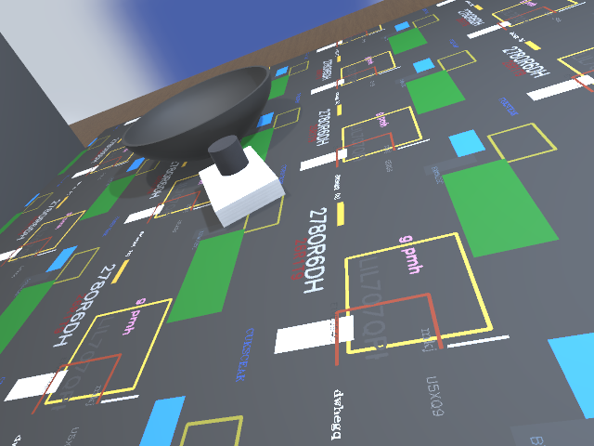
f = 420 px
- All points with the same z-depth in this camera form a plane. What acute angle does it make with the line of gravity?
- 33 degrees
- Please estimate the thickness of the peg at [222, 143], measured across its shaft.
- 1.3 inches
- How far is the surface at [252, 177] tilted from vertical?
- 90 degrees
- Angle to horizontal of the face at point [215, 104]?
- 42 degrees
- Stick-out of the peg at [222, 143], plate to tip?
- 1.1 inches
